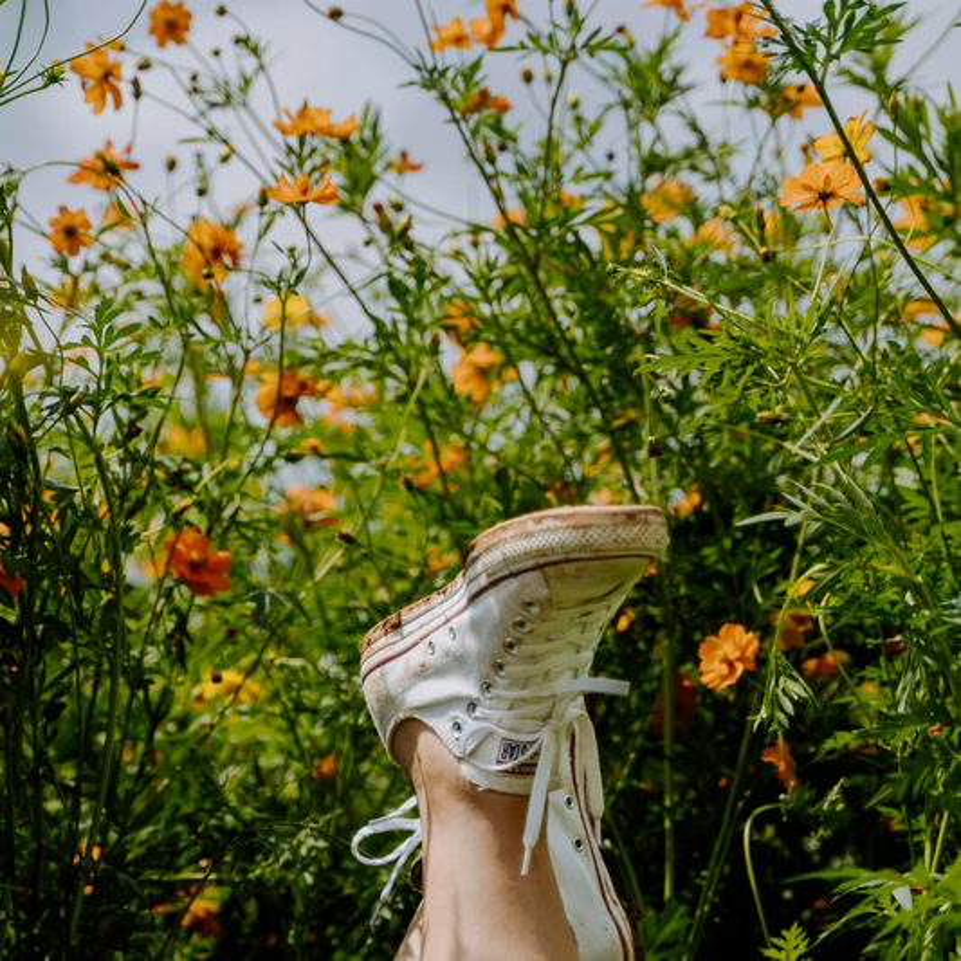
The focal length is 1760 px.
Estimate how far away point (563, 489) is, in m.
1.643
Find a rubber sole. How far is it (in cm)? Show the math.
Location: (516, 559)
Endpoints: (361, 646), (657, 509)
Span in the image = √((657 − 361)² + (646 − 509)²) = 326 px
Physical span ≈ 20.4 cm
Distance = focal length × physical span ÷ span in the image = 1760 × 20.4 ÷ 326 = 110.1 cm
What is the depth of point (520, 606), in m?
1.137
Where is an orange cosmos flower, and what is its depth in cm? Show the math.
Location: (821, 188)
Endpoints: (781, 193), (860, 183)
Span in the image = √((860 − 781)² + (193 − 183)²) = 80 px
Physical span ≈ 5.7 cm
Distance = focal length × physical span ÷ span in the image = 1760 × 5.7 ÷ 80 = 125.4 cm
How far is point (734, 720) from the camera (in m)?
1.488
